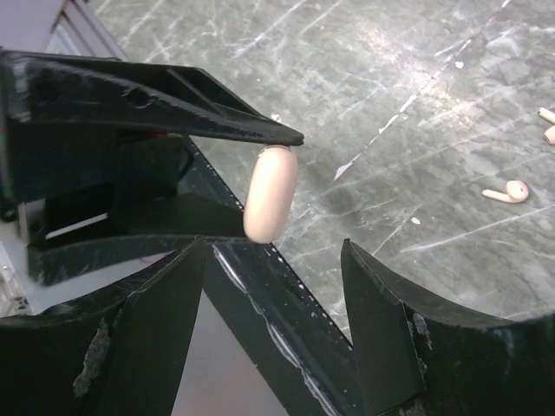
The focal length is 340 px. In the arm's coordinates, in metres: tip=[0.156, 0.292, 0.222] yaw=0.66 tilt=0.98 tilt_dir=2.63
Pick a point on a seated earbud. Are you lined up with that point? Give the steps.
Seated earbud: at (517, 194)
Going straight down, the gripper lands at: (387, 224)
Offset right in the image ≈ 0.104 m
Offset up in the image ≈ 0.027 m
Image right, in the arm's axes = (cos(yaw), sin(yaw)) = (cos(0.66), sin(0.66)) = (0.790, 0.613)
Image up, in the arm's axes = (-sin(yaw), cos(yaw)) = (-0.613, 0.790)
Move = offset right × image right + offset up × image up = 0.104 × (0.790, 0.613) + 0.027 × (-0.613, 0.790) = (0.066, 0.085) m
Target = tip + move = (0.156, 0.292) + (0.066, 0.085) = (0.222, 0.377) m
Distance to move = √(0.066² + 0.085²) = 0.108 m
Lined up (within 0.02 m)? 0.108 ≥ 0.02, so no
